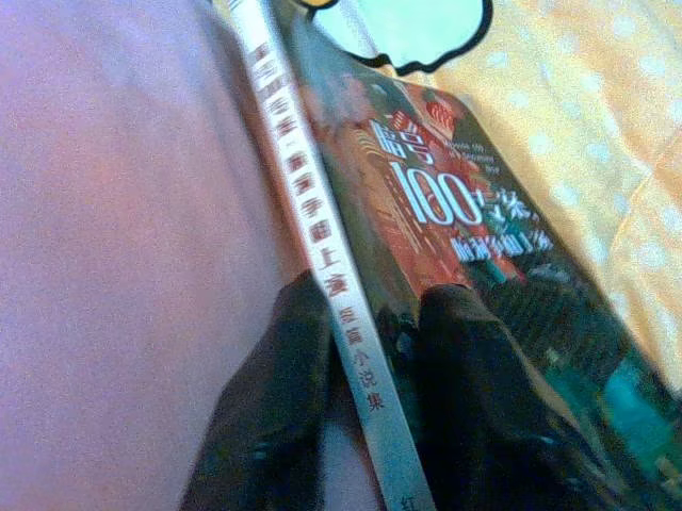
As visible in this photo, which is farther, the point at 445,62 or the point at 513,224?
the point at 445,62

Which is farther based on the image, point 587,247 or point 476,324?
point 587,247

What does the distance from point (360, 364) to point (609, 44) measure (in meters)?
0.218

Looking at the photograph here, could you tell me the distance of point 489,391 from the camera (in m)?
0.062

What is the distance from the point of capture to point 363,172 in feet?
0.376

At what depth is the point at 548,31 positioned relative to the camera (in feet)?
0.706

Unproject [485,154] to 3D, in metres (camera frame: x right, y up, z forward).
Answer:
(0.060, 0.043, 0.182)

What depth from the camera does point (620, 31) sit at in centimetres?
21.2

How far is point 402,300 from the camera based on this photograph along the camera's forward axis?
0.310 ft

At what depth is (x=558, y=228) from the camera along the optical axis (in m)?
0.171

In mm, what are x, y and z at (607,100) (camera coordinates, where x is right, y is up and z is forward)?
(121, 72, 197)

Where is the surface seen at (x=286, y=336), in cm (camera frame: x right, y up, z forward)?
(-1.0, -1.4, 7.2)

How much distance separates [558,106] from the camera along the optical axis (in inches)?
7.75

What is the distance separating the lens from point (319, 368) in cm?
6.5

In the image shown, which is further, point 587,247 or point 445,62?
point 445,62

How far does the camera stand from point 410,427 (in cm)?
7.8

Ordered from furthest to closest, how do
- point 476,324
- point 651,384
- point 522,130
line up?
1. point 522,130
2. point 651,384
3. point 476,324

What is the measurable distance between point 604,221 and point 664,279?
0.030 meters

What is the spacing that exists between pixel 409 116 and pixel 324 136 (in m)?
0.071

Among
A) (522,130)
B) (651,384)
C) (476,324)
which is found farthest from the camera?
(522,130)

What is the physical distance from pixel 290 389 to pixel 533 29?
0.755ft

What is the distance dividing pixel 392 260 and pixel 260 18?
7.0 cm
